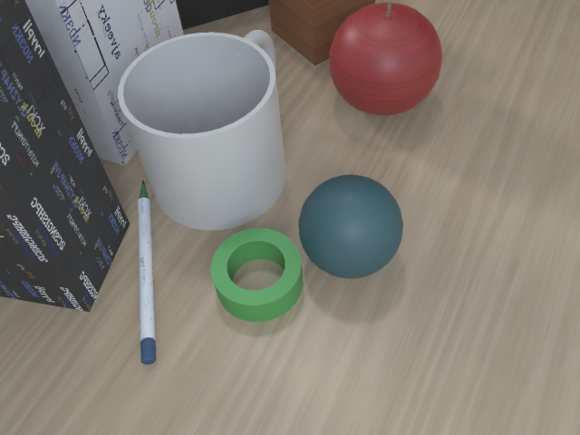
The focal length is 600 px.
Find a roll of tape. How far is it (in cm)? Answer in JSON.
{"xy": [255, 250], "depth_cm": 34.3}
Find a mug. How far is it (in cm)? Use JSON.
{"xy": [204, 100], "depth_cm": 39.0}
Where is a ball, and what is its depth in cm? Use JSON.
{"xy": [351, 227], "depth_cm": 29.7}
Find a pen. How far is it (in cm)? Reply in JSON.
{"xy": [146, 280], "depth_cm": 33.8}
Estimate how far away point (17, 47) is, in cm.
24.6
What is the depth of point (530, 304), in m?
0.322
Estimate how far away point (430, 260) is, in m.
0.343
